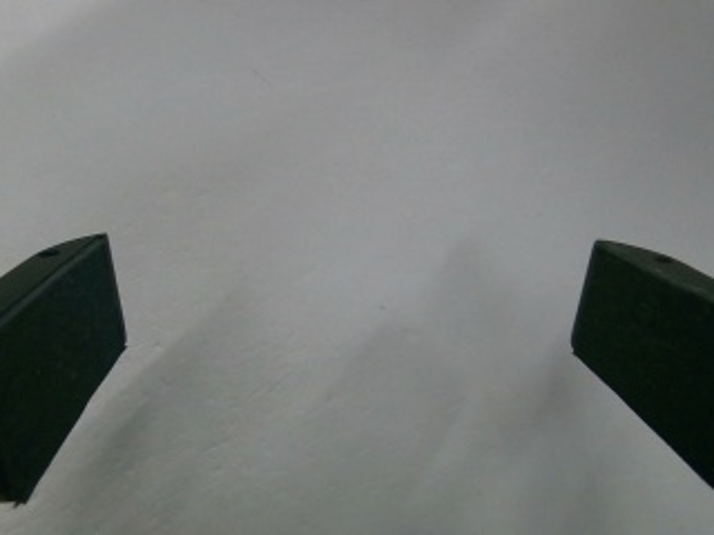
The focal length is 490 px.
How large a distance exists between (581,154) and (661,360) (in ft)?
0.329

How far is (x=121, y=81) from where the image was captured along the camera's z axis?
153mm

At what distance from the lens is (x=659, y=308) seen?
0.077 meters

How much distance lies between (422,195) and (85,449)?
0.363 ft

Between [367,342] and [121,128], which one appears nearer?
[367,342]

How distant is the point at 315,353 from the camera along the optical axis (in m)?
0.121

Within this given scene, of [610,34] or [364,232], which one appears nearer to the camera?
[364,232]

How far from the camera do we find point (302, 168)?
0.478ft

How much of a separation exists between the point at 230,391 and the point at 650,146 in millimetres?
152

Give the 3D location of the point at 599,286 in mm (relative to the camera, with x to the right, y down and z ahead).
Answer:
(42, 3, 88)

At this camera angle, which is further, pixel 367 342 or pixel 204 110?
pixel 204 110

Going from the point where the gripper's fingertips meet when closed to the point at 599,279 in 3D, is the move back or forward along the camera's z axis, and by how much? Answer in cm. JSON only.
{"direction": "back", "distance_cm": 2.4}

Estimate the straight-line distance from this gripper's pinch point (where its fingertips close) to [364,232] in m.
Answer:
0.029

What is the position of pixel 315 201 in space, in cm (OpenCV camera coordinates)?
(-1.2, -1.9, 14.1)

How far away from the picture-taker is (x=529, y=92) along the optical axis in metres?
0.171

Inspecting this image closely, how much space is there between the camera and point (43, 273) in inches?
2.64

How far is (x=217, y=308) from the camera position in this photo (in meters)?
0.123

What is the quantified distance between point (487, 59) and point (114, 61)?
129 millimetres

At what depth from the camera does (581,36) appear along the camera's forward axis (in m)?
0.187

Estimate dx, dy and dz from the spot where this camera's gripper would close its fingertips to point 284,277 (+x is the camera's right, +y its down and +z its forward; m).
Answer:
(-0.020, 0.001, 0.017)

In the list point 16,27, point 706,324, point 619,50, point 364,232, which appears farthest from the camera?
point 619,50

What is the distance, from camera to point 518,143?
0.160m

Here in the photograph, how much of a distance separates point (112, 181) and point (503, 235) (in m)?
0.115

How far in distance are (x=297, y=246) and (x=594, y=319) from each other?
0.246 ft

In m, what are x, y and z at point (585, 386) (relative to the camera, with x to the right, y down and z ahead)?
(0.057, 0.030, 0.125)

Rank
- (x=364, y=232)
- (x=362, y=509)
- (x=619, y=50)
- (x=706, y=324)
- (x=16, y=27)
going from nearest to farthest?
(x=706, y=324) < (x=362, y=509) < (x=364, y=232) < (x=16, y=27) < (x=619, y=50)

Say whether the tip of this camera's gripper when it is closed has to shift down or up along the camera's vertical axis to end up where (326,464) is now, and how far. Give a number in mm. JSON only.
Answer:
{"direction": "down", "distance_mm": 43}
